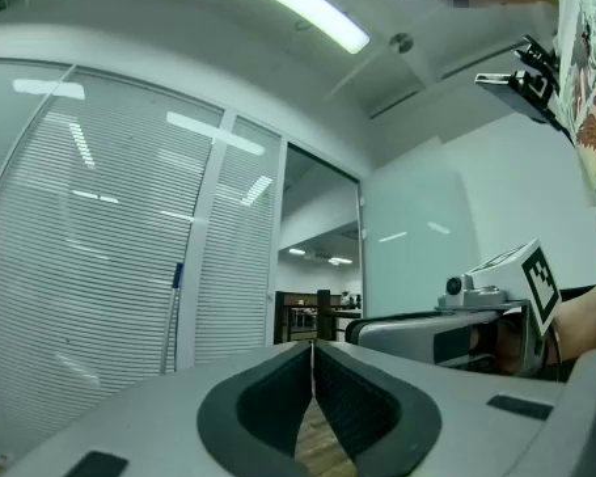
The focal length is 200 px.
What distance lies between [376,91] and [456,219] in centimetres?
214.5

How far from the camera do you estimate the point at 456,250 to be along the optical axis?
114.5 centimetres

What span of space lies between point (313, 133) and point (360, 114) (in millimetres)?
1239

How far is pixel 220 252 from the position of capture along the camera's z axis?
1077 mm

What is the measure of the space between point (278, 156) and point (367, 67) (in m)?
1.817

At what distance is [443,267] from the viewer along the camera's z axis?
1200 millimetres

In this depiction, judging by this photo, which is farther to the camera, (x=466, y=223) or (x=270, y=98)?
(x=270, y=98)

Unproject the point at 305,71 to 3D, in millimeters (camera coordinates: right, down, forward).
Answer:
(74, -1979, 1935)

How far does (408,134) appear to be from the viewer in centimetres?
205.6

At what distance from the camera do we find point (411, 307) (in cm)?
133.2

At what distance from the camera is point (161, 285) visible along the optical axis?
0.868 metres

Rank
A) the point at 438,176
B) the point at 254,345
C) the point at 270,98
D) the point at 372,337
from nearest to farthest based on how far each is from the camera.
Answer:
the point at 372,337 < the point at 254,345 < the point at 438,176 < the point at 270,98

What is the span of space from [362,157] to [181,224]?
78.01 inches

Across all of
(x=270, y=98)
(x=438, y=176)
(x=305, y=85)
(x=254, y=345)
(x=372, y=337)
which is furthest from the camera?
(x=305, y=85)

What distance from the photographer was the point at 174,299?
850 millimetres

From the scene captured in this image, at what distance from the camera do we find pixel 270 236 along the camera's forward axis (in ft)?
4.200

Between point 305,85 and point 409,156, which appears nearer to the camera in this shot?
point 409,156

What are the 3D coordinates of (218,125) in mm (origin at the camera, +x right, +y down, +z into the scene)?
(-560, -788, 1224)

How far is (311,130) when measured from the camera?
1.732 m

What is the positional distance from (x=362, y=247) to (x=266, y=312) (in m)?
1.135

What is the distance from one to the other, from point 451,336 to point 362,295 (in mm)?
1773

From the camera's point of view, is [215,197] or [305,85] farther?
[305,85]

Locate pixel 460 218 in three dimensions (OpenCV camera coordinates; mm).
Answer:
(1144, -148, 1149)
